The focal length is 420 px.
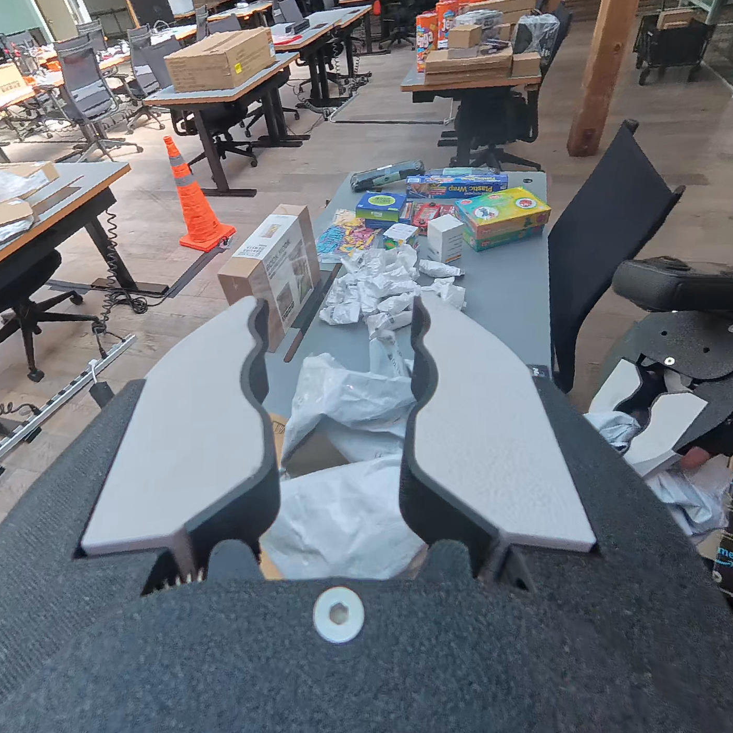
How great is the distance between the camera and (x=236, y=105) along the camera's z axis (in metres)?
2.877

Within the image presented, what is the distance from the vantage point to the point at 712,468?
35.3 cm

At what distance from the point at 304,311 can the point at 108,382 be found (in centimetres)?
143.1

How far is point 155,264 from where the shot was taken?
268.5 cm

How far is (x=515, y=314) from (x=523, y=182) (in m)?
0.702

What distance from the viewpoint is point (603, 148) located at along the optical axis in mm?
3171

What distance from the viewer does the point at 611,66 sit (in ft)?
8.759

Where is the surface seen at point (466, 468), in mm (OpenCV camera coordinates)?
(17, 17, 75)

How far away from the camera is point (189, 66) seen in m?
2.626

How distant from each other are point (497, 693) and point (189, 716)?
3.1 cm

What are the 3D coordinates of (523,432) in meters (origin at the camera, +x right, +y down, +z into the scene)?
(0.029, 0.011, 0.082)

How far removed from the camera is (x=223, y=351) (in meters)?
0.098

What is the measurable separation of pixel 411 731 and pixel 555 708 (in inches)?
0.59

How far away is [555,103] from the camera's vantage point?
3862 mm

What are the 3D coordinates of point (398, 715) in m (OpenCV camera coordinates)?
(0.003, 0.034, 0.046)

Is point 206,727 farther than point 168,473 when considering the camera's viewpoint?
No

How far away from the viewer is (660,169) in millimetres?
2873
